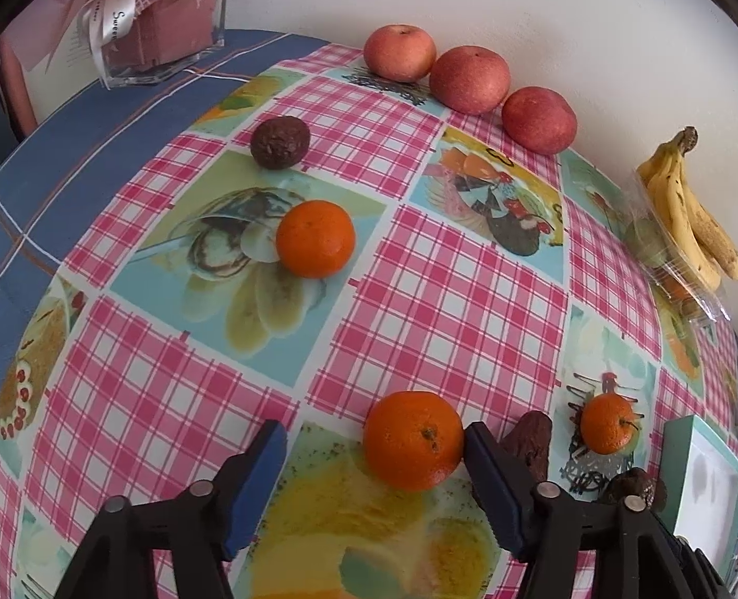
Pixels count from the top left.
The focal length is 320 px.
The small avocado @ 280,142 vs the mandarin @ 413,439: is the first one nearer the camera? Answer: No
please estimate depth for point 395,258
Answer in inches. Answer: 6.5 inches
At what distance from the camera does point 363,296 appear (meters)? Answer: 0.152 meters
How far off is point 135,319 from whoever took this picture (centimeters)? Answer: 12.3 centimeters
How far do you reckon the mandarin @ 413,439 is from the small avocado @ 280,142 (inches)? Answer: 6.2 inches
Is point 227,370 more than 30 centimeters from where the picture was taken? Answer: No
